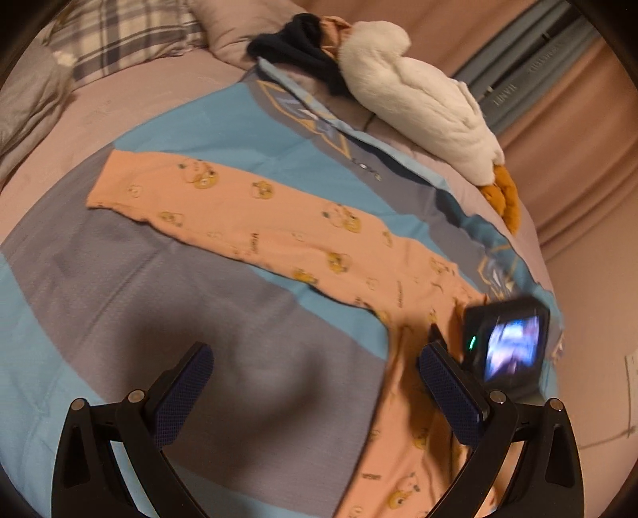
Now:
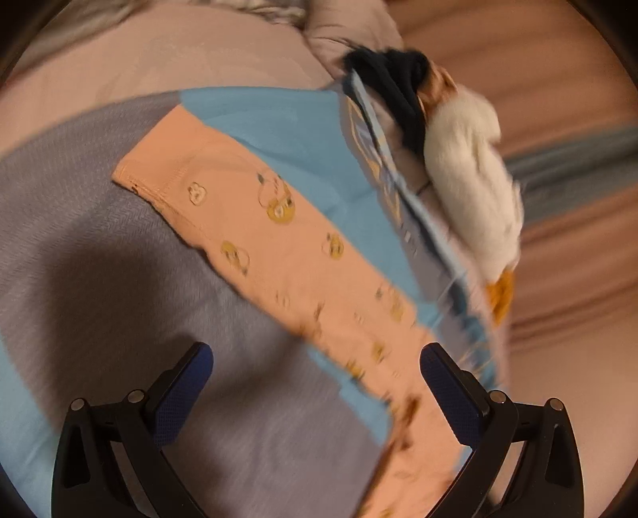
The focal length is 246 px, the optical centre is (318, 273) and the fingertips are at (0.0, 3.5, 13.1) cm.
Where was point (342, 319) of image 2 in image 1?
[282, 240]
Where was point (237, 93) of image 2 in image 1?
[152, 122]
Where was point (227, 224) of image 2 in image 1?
[162, 201]
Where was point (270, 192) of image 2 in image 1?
[192, 171]
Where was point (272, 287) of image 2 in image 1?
[205, 229]
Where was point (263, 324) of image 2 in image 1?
[203, 257]
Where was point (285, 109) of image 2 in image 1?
[199, 114]
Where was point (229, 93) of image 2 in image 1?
[146, 126]
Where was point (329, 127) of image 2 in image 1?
[242, 110]
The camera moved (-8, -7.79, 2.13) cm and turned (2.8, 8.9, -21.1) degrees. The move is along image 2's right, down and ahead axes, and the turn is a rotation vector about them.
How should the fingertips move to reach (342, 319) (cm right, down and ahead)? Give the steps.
In image 1: (282, 240)
Lens distortion: small
Corrected for the turn = (282, 240) rotated by (-2.8, -8.9, 21.1) degrees = (256, 233)
Parallax in x = 256 - 342 = -86 px
Pixels from centre = 256 - 318 = -62 px
Depth = (focal length * move right - pixels from centre * move ahead) / parallax = (246 * (-8) - (-62) * 2.13) / (-86) = (-1968 - (-132.06)) / (-86) = -1835.94 / (-86) = 21.3 cm
Right of the camera = (x - centre x) * depth / focal length = (342 - 318) * 21.3 / 246 = 2.1 cm
Down from the camera = (y - centre y) * depth / focal length = (319 - 273) * 21.3 / 246 = 4.0 cm
Offset = (right, down, depth) - fingertips = (2.1, 4.0, 21.3) - (0.0, 3.5, 13.1) = (2.1, 0.5, 8.2) cm
Between the fingers? no
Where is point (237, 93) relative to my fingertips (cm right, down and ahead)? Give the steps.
In image 1: (152, 122)
Lens distortion: too large to triangulate
Depth ≈ 16.4 cm
Right of the camera ≈ -7.0 cm
Down from the camera ≈ -15.7 cm
Offset = (right, down, depth) - fingertips = (-7.0, -15.7, 16.4) - (0.0, 3.5, 13.1) = (-7.0, -19.2, 3.3) cm
Between the fingers? no
